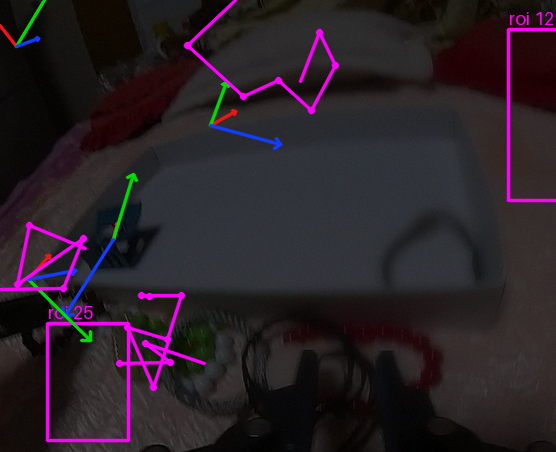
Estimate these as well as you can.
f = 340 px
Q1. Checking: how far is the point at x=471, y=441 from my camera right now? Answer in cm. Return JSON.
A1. {"estimate_cm": 5.6}

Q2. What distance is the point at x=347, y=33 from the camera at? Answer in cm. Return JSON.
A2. {"estimate_cm": 40.8}

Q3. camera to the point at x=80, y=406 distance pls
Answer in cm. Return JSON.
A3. {"estimate_cm": 16.6}

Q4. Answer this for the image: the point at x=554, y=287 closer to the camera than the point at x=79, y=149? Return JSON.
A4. {"estimate": true}

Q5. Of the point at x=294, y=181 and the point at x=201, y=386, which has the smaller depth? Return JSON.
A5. {"estimate": "point at x=201, y=386"}

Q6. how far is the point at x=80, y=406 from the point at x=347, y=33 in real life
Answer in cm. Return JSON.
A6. {"estimate_cm": 49.0}

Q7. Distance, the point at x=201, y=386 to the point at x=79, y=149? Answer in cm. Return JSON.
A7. {"estimate_cm": 78.6}

